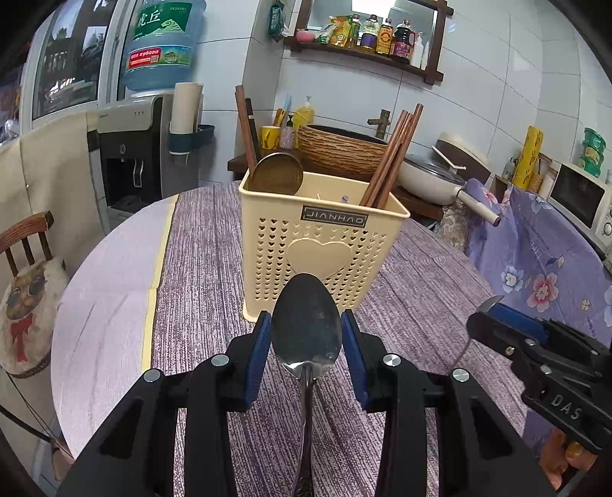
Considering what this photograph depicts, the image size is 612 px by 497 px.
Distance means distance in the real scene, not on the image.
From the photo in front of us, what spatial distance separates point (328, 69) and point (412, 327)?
3.776ft

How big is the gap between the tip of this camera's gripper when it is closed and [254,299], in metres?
0.12

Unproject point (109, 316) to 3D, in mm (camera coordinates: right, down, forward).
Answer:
(-238, 73, 201)

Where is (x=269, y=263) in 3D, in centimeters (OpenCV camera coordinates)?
(-3.3, 0.6, 20.6)

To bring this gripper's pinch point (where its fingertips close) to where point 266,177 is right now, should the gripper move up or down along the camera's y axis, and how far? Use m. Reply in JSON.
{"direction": "up", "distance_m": 0.102}

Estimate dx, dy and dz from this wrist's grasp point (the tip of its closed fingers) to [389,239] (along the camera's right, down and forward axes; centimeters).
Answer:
(7.3, -4.9, 6.7)

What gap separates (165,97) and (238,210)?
0.48 metres

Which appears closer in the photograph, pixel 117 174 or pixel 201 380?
pixel 201 380

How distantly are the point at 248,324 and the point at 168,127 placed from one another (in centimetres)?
67.3

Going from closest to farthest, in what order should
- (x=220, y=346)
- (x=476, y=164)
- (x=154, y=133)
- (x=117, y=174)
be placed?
(x=220, y=346) < (x=154, y=133) < (x=117, y=174) < (x=476, y=164)

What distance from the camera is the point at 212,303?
10.32 inches

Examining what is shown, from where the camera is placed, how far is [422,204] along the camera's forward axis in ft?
2.40

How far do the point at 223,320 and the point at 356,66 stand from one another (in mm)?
1191

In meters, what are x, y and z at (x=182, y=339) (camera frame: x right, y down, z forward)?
(-0.132, 0.088, 0.214)

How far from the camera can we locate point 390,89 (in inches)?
34.15

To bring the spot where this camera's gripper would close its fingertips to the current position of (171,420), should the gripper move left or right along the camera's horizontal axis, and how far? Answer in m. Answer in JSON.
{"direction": "left", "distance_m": 0.046}

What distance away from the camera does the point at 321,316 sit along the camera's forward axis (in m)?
0.12

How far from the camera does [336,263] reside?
8.22 inches

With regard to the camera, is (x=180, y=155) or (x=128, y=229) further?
(x=180, y=155)

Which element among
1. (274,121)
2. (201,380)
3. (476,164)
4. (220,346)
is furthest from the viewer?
(274,121)

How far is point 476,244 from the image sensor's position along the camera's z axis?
2.207 ft

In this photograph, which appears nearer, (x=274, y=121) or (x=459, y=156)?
(x=459, y=156)

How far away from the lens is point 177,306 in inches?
9.68

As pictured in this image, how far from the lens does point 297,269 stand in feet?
0.69

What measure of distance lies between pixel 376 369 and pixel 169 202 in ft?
1.66

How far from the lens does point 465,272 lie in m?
0.43

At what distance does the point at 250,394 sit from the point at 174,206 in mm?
459
